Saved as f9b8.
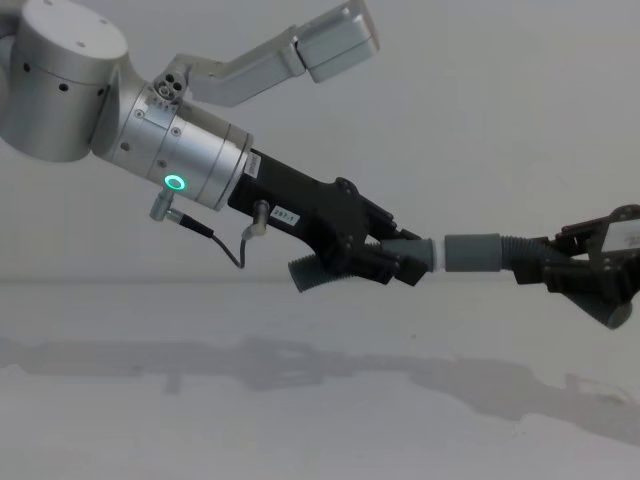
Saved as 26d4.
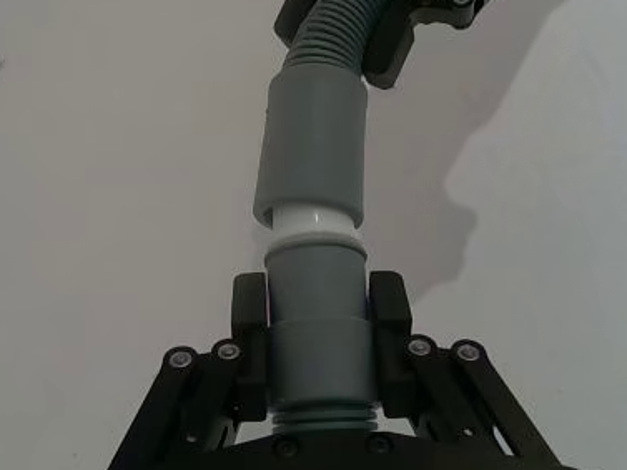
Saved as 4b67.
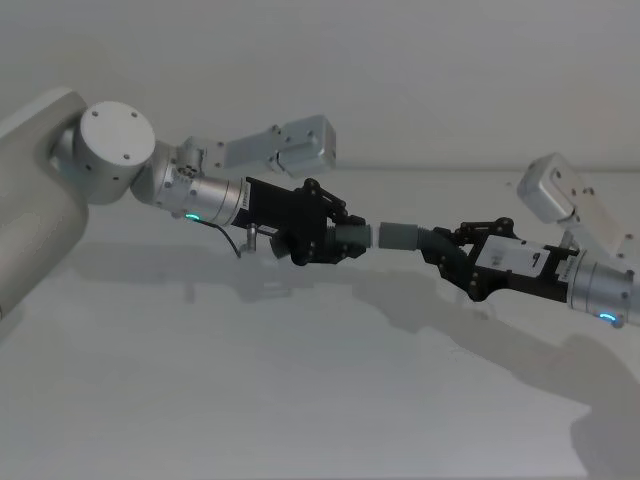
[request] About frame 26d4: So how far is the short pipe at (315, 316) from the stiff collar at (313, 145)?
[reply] 0.040 m.
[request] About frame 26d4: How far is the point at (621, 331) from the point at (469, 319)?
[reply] 0.052 m.
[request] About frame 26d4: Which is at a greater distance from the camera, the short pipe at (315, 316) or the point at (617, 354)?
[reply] The point at (617, 354).
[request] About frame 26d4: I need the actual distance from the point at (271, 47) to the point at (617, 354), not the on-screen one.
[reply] 0.232 m.
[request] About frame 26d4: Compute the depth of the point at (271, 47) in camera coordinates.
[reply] 0.358 m.
